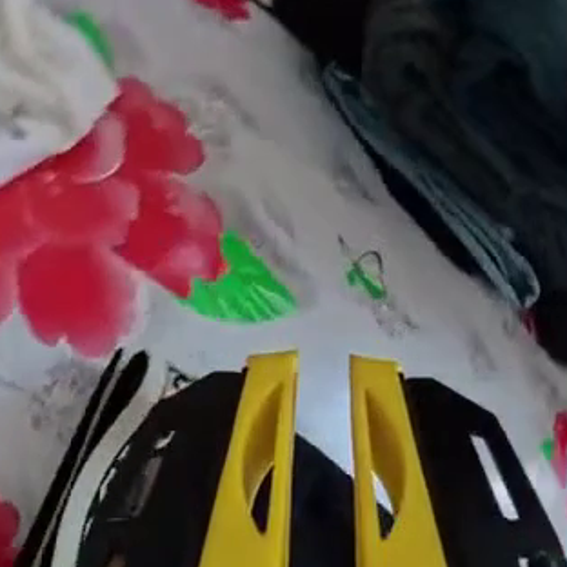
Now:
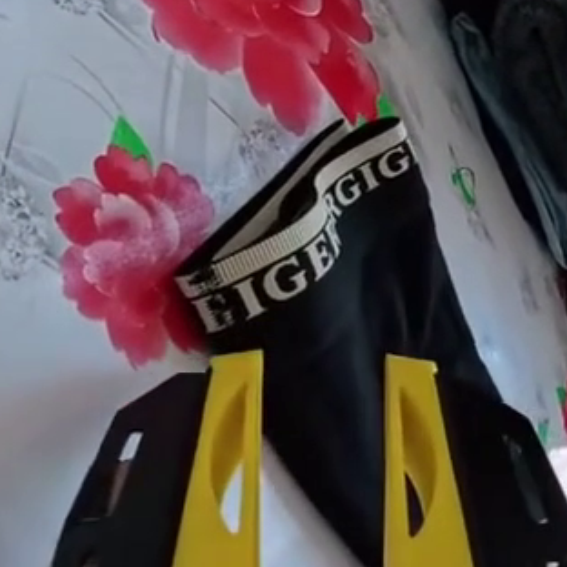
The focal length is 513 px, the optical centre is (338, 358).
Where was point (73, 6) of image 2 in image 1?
out of view
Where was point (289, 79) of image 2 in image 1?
[87, 284]
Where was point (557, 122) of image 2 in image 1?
[467, 157]
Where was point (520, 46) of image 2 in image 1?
[397, 88]
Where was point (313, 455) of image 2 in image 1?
out of view
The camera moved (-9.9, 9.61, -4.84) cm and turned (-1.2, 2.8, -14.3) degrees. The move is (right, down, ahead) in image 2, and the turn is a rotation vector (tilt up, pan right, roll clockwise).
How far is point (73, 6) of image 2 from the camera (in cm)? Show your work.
Same point in image 1: out of view, so can't triangulate
Depth by eye ≈ 18.2 cm
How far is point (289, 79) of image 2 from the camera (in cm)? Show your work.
Same point in image 1: (87, 284)
Lens distortion: too large to triangulate
Depth by eye ≈ 28.8 cm
